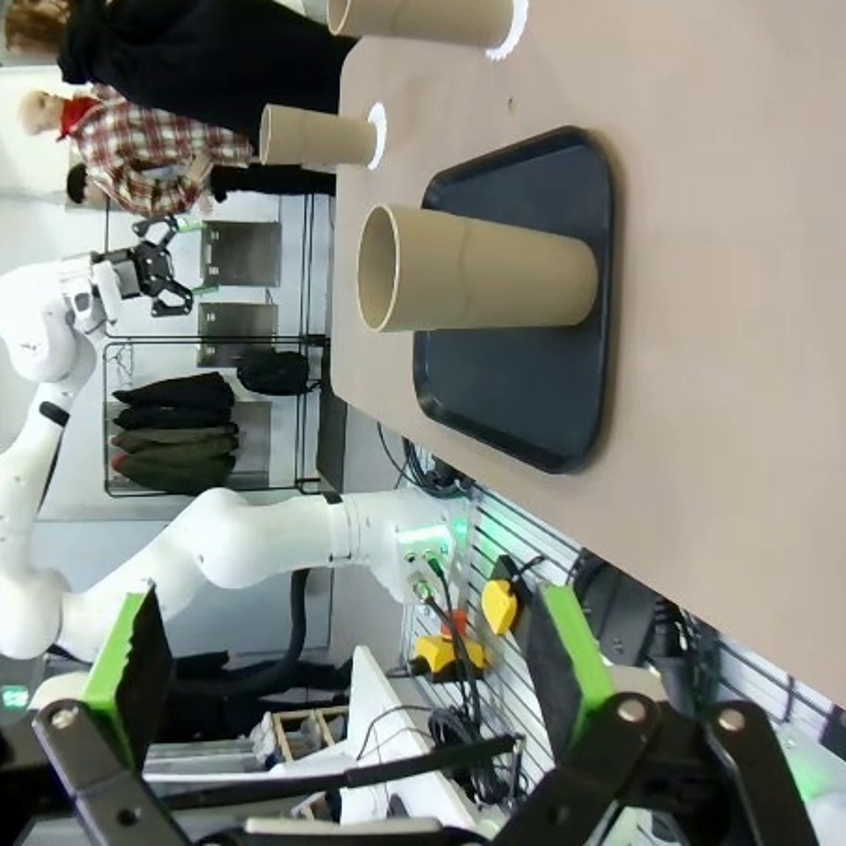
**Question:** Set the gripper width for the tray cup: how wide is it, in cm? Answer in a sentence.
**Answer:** The breadth of the tray cup is about 7.5 centimeters.

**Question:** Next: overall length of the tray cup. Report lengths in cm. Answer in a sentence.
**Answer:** The physical length of the tray cup comes to roughly 17.3 centimeters.

